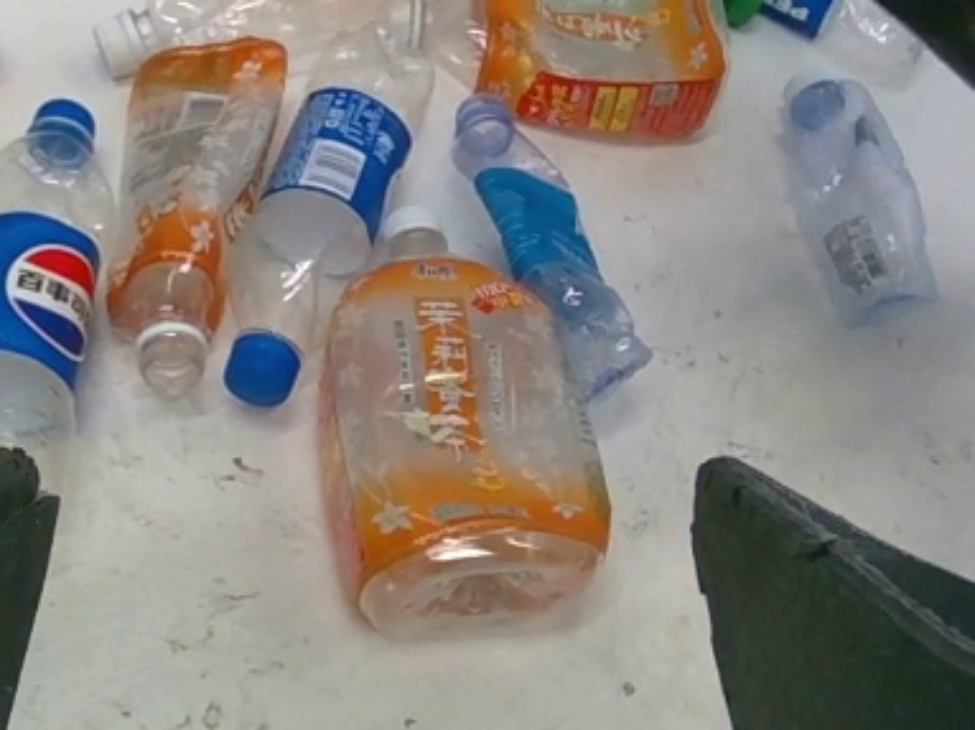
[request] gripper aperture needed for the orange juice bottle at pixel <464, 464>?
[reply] I'd estimate 10.6 cm.
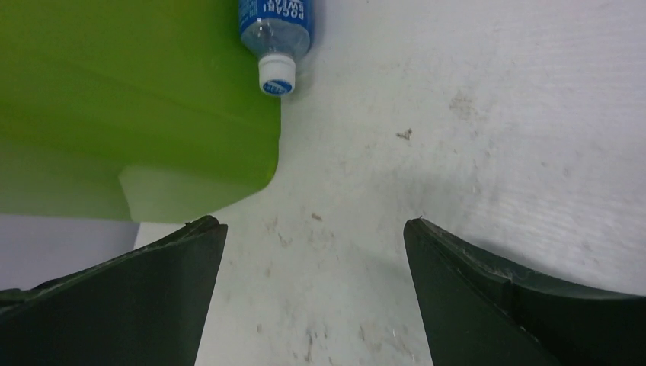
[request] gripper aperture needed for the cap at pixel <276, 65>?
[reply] I'd estimate 2.9 cm.
